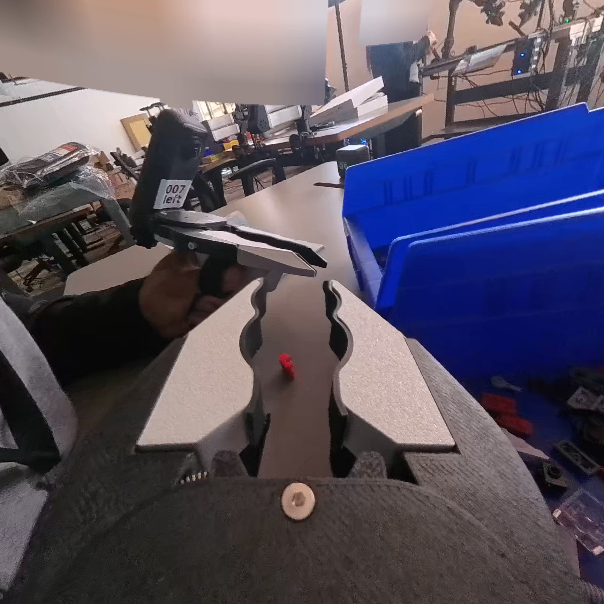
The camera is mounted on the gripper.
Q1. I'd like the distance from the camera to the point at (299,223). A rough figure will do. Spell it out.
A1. fifty-two centimetres

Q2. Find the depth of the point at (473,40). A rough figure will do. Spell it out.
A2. two hundred sixty-five centimetres

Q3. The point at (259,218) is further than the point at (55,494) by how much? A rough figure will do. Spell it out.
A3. fifty-four centimetres

